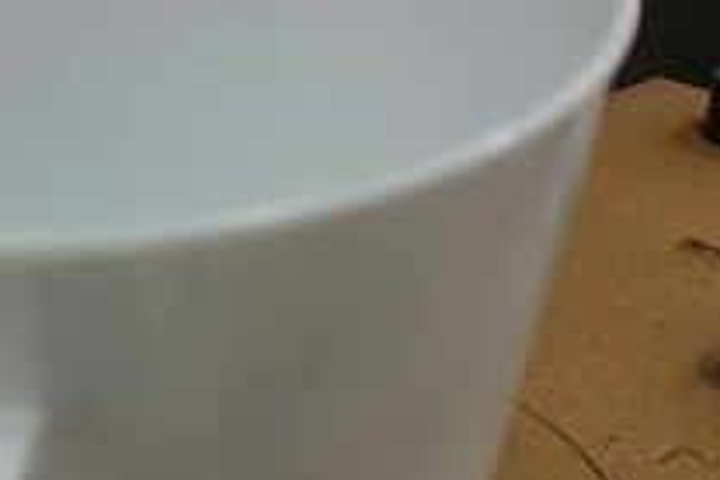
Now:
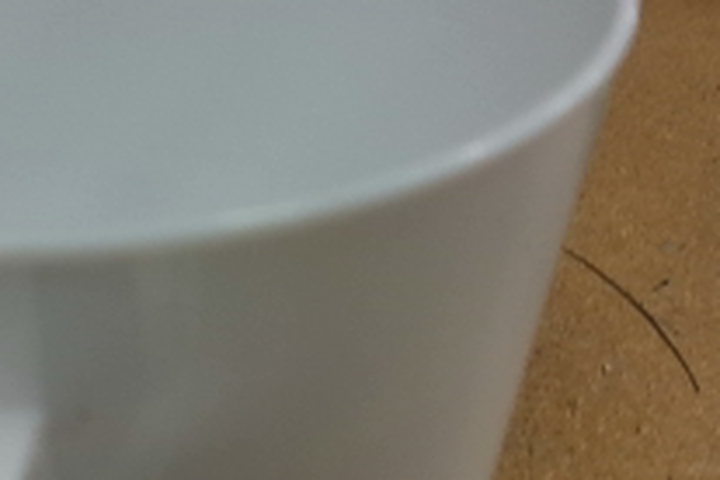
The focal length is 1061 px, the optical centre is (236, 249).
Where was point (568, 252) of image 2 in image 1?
[533, 414]
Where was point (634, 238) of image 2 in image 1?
[589, 399]
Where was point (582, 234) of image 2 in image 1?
[545, 396]
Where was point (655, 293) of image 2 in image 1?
[604, 449]
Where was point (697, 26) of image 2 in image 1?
[656, 194]
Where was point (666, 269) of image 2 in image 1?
[614, 426]
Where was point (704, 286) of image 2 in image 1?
[645, 441]
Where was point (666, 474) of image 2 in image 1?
out of view
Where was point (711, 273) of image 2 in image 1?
[652, 428]
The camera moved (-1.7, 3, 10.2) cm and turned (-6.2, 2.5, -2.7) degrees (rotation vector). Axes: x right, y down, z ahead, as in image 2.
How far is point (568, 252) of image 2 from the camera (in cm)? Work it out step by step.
Match in image 1: (533, 414)
Lens distortion: small
With the camera's turn undone = (533, 414) rotated by (6.2, -2.5, 2.7) degrees = (475, 309)
Parallax in x = 475 - 568 = -93 px
Pixels from centre = 475 - 236 = 239 px
Depth = (focal length * move right - pixels from centre * move ahead) / parallax = (1061 * (-1.7) - 239 * 10.2) / (-93) = (-1803.7 - 2437.8) / (-93) = -4241.5 / (-93) = 45.6 cm
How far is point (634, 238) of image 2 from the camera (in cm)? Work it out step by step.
Match in image 1: (589, 399)
Lens distortion: small
With the camera's turn undone = (589, 399) rotated by (6.2, -2.5, 2.7) degrees = (530, 297)
Parallax in x = 530 - 634 = -104 px
Pixels from centre = 530 - 236 = 294 px
Depth = (focal length * move right - pixels from centre * move ahead) / parallax = (1061 * (-1.7) - 294 * 10.2) / (-104) = (-1803.7 - 2998.8) / (-104) = -4802.5 / (-104) = 46.2 cm
